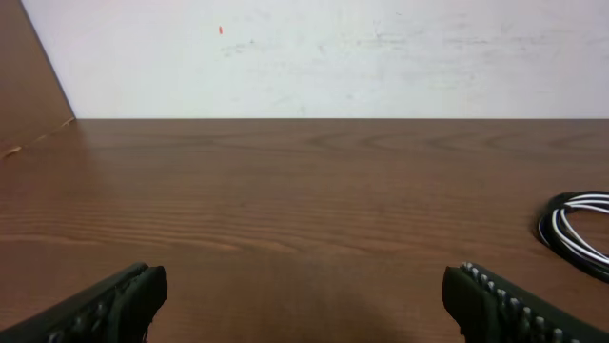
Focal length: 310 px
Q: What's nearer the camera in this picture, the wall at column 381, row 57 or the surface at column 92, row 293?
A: surface at column 92, row 293
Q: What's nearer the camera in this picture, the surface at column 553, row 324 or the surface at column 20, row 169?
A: surface at column 553, row 324
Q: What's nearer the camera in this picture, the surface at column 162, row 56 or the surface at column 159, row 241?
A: surface at column 159, row 241
